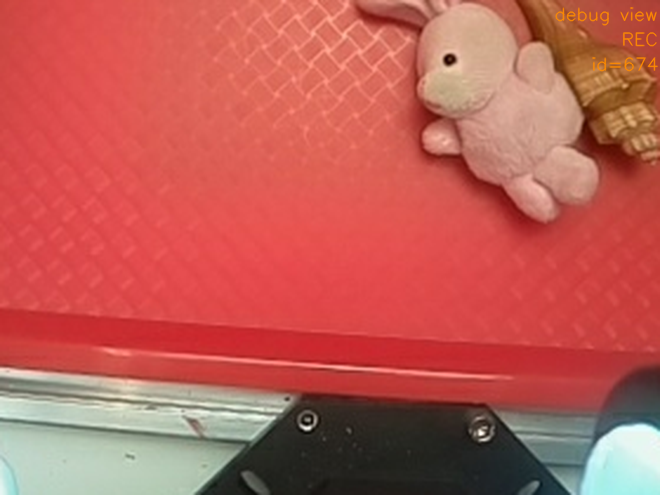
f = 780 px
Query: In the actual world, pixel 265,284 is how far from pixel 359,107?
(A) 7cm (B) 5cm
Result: A
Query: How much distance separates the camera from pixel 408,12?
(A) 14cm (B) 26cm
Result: B
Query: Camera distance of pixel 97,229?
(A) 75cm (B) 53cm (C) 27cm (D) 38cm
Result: C
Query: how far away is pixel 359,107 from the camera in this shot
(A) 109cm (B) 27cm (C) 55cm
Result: B
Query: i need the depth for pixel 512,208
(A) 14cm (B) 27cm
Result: B
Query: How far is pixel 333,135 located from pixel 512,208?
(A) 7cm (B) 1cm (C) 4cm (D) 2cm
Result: A
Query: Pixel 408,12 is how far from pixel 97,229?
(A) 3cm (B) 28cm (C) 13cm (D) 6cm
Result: C
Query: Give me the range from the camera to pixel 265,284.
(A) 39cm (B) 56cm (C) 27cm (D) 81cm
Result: C
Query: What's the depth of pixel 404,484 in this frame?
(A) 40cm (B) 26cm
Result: B
